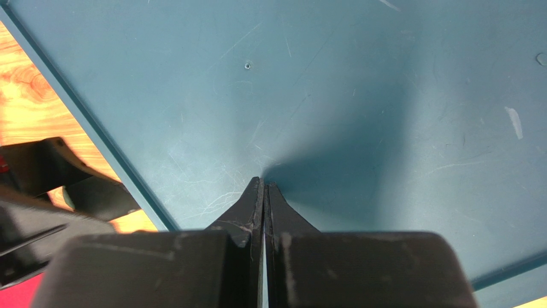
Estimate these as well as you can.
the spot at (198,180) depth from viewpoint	7 inches
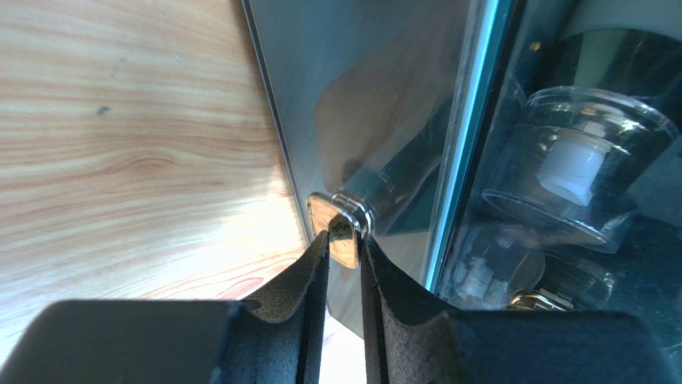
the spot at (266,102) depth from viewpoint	6 inches
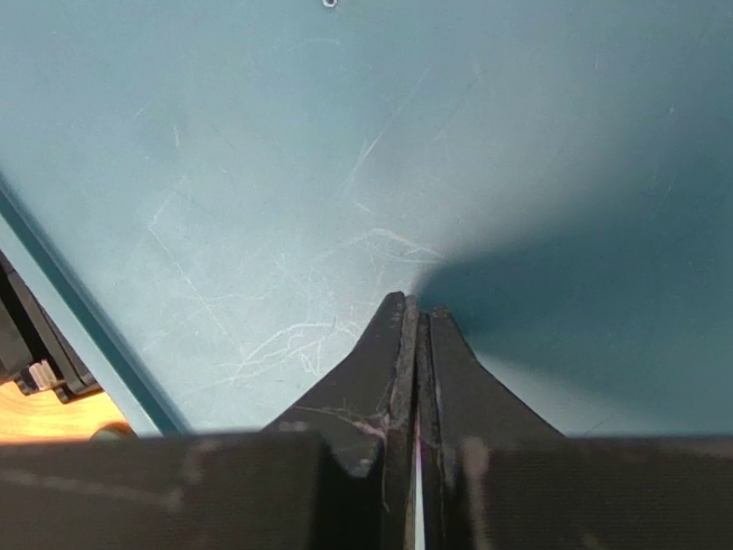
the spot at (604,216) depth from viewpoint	5 inches
